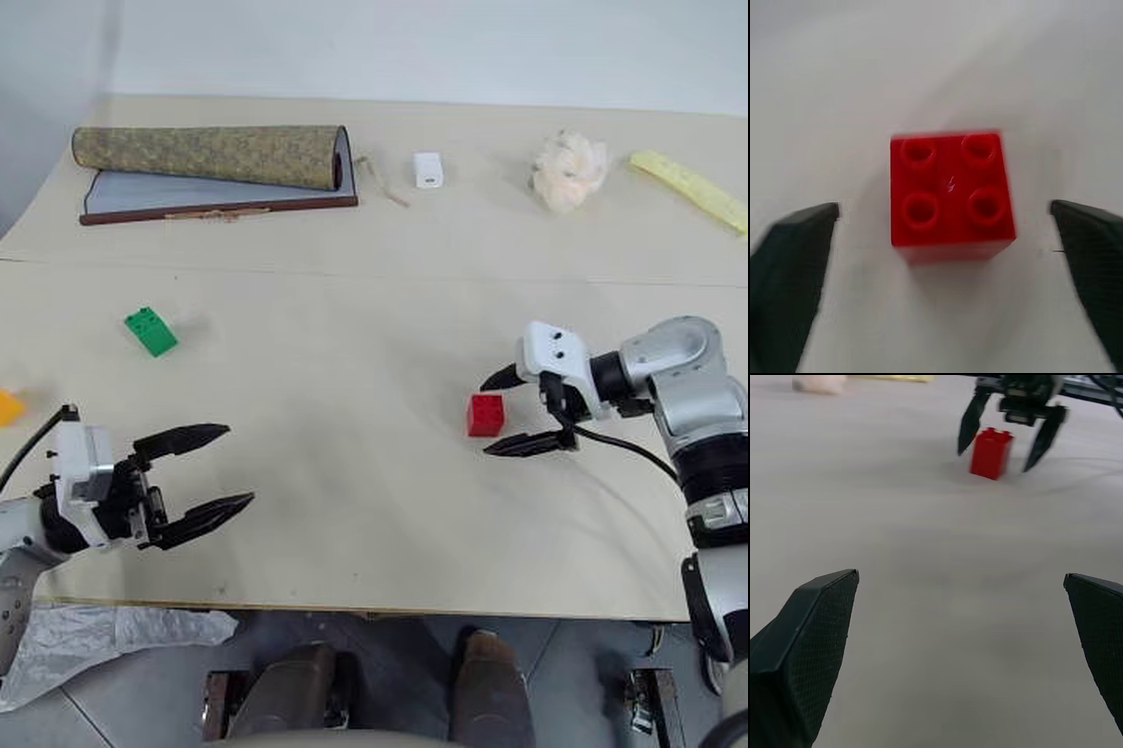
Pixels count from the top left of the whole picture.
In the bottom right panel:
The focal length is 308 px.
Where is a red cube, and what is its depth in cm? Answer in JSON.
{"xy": [992, 452], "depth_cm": 30.2}
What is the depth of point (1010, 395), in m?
0.301
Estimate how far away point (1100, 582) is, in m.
0.087
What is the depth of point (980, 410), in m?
0.326
